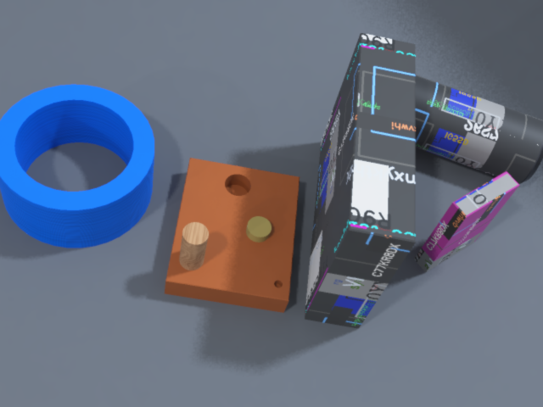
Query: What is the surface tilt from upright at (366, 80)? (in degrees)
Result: 90°
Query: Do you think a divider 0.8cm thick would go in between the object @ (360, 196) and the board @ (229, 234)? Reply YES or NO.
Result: YES
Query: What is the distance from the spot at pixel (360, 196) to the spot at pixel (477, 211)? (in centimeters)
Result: 10.6cm
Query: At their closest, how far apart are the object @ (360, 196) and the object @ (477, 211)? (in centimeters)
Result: 3.9cm
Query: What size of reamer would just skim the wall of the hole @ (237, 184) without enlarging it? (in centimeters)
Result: 1.9cm
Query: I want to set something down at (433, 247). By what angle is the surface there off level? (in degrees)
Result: 90°
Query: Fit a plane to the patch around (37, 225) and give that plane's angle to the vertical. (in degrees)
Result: 0°
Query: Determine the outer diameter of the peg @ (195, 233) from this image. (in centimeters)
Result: 1.6cm
